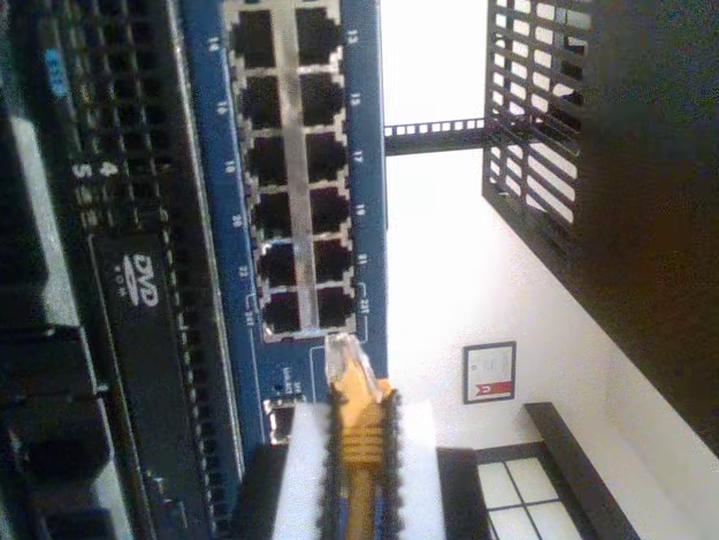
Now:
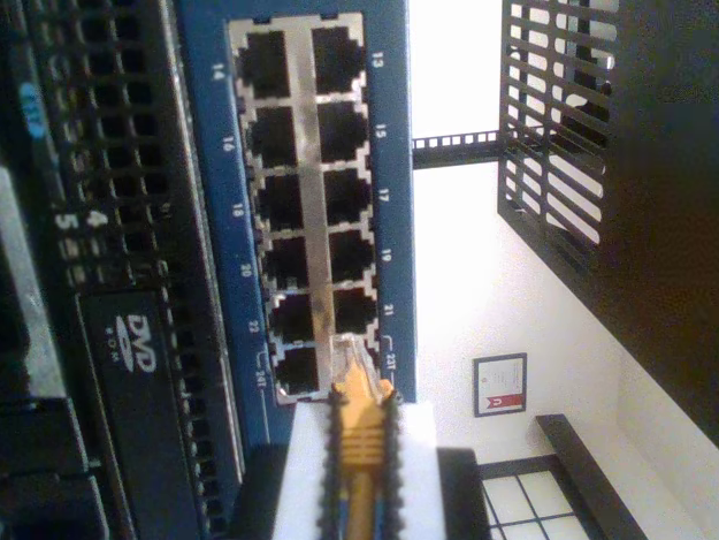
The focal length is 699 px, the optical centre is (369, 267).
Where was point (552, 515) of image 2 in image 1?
[538, 501]
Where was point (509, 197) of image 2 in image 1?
[493, 180]
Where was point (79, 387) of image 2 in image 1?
[91, 318]
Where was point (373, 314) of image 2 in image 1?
[349, 263]
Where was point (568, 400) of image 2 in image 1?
[556, 388]
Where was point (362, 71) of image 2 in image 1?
[339, 46]
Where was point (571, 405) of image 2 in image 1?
[559, 394]
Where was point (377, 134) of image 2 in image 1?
[352, 101]
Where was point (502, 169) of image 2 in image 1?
[486, 154]
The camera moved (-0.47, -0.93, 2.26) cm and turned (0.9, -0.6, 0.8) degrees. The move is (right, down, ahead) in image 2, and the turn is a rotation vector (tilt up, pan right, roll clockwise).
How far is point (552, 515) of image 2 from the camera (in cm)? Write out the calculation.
Same point in image 1: (538, 501)
Lens distortion: small
Without the rotation = (538, 501) rotated by (-0.9, 0.6, -0.8) degrees = (550, 511)
Disparity in y = 511 − 515 = -4 px, too small to triangulate
Estimated depth ≈ 372.0 cm
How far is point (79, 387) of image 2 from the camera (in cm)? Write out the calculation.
Same point in image 1: (91, 318)
Lens distortion: small
Without the rotation = (91, 318) rotated by (-0.9, 0.6, -0.8) degrees = (100, 333)
Disparity in y = 333 − 387 = -54 px
Pixels from centre = 333 − 267 = 66 px
Depth = (focal length × move down − pixels from centre × move ahead) / disparity = (699 × (-0.93) − 66 × 2.26) / (-54) = (-650.07 − 149.16) / (-54) = -799.23 / (-54) = 14.8 cm
